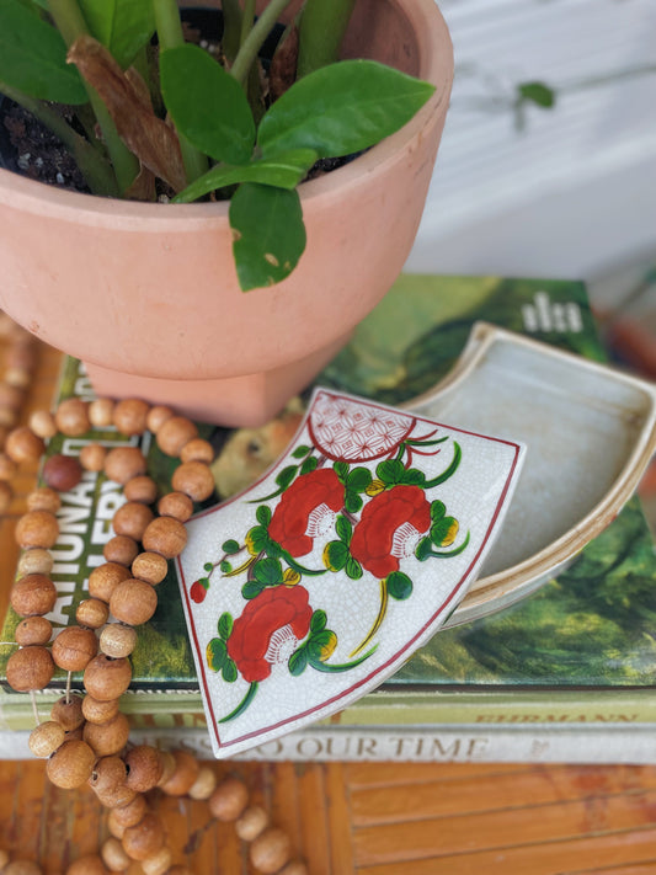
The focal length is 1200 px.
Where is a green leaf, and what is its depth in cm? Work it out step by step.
Location: (342, 108)
Endpoints: (259, 132), (432, 85)
Size in pixels = sqrt((432 - 259)**2 + (132 - 85)**2) = 179 px
Actual size ~ 7.3 cm
Distance from the camera = focal length * actual size / size in pixels = 1200 * 7.3 / 179 = 48.9 cm
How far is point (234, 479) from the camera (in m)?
0.679
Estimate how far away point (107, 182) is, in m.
0.566
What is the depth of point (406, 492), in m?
0.586
